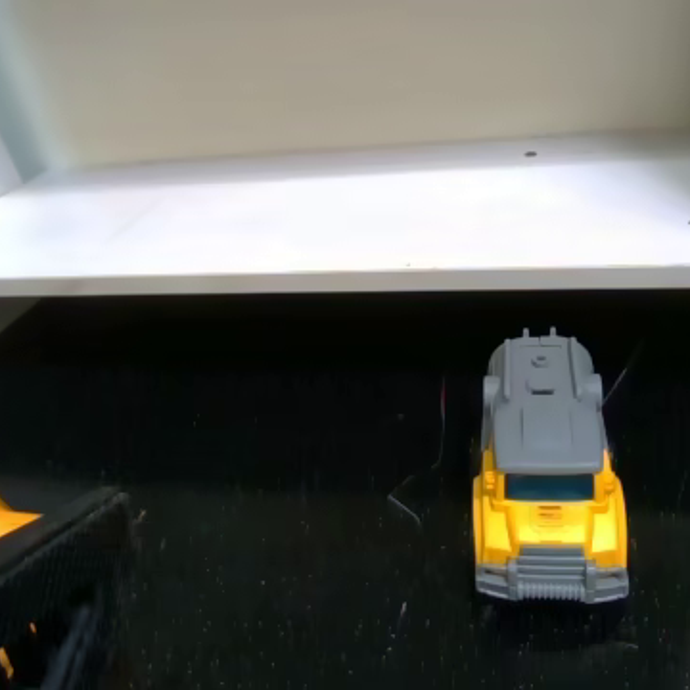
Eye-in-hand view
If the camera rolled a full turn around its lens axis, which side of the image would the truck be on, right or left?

right

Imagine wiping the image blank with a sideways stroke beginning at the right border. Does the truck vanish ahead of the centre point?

yes

